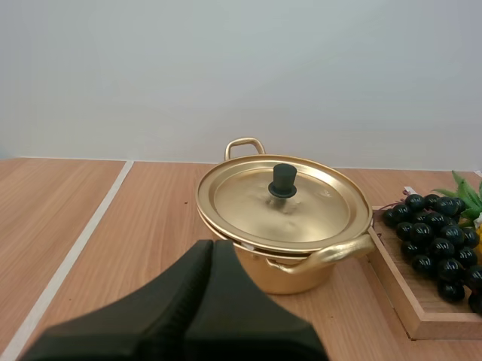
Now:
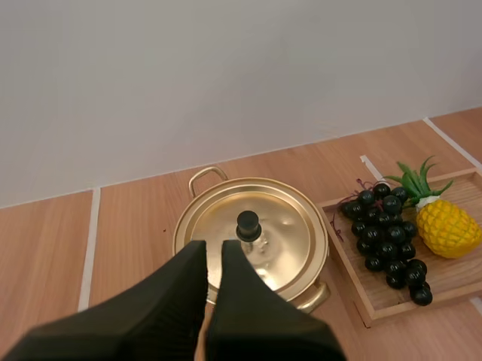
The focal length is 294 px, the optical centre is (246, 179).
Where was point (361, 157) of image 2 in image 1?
[406, 187]
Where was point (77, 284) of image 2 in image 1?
[80, 226]
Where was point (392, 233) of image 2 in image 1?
[448, 232]
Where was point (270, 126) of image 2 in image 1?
[314, 137]
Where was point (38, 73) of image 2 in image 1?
[123, 25]
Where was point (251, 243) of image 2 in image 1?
[283, 199]
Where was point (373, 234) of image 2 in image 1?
[424, 231]
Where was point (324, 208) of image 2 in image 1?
hidden
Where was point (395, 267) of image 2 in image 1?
[452, 266]
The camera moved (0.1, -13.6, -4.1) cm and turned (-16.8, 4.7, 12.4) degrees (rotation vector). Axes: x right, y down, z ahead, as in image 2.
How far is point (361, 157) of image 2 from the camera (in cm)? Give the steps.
Same point in image 1: (406, 187)
Lens distortion: small
Without the rotation = (406, 187) rotated by (16.8, -4.7, -12.4) degrees = (372, 68)
Parallax in y = 68 - 157 = -89 px
Pixels from centre = 68 - 179 = -111 px
Depth = (focal length · move down - pixels from centre · move ahead) / parallax = (294 · (-13.6) - (-111) · (-4.1)) / (-89) = (-3998.4 - 455.1) / (-89) = -4453.5 / (-89) = 50.0 cm
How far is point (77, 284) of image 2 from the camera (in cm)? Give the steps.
Same point in image 1: (80, 226)
Lens distortion: small
Without the rotation = (80, 226) rotated by (16.8, -4.7, -12.4) degrees = (56, 178)
Parallax in y = 178 - 284 = -106 px
Pixels from centre = 178 - 179 = -1 px
Depth = (focal length · move down - pixels from centre · move ahead) / parallax = (294 · (-13.6) - (-1) · (-4.1)) / (-106) = (-3998.4 - 4.1) / (-106) = -4002.5 / (-106) = 37.8 cm
